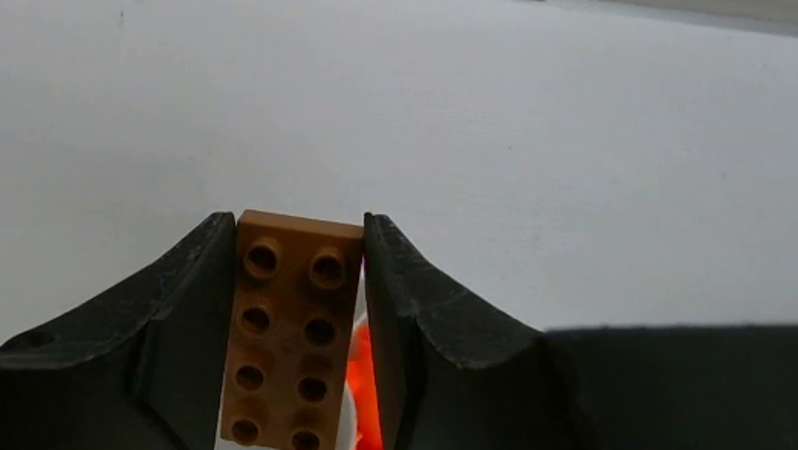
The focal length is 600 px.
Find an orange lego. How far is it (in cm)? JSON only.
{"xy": [297, 276], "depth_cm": 14.0}
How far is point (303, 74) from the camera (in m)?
0.434
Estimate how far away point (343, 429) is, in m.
0.214
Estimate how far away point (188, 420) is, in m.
0.096
